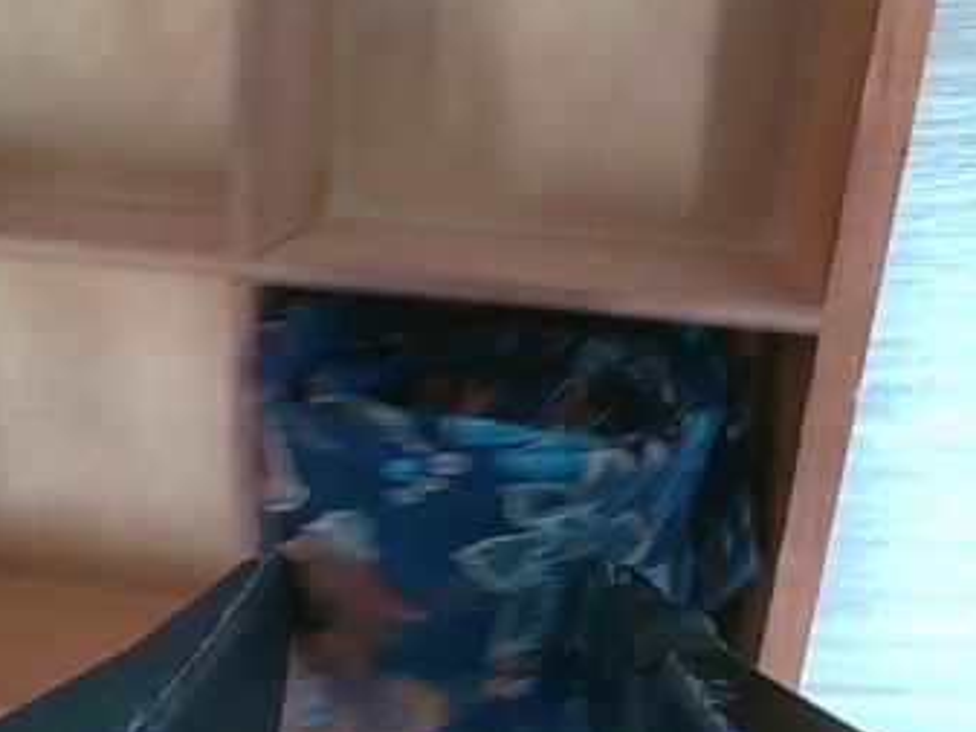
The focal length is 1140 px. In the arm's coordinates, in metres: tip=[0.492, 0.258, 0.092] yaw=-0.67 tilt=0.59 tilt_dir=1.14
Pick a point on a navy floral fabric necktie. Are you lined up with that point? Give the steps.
Navy floral fabric necktie: at (459, 455)
Where the gripper would land: (432, 584)
Error right in the image ≈ 0.005 m
Error up in the image ≈ 0.022 m
Image right, in the arm's axes = (cos(yaw), sin(yaw)) = (cos(-0.67), sin(-0.67)) = (0.784, -0.621)
Image up, in the arm's axes = (-sin(yaw), cos(yaw)) = (0.621, 0.784)
Move = error right × image right + error up × image up = 0.005 × (0.784, -0.621) + 0.022 × (0.621, 0.784) = (0.018, 0.014) m
New position = tip + move = (0.492, 0.258) + (0.018, 0.014) = (0.510, 0.272) m
Distance to move = √(0.018² + 0.014²) = 0.023 m
Lined up (within 0.02 m)? 0.023 ≥ 0.02, so no
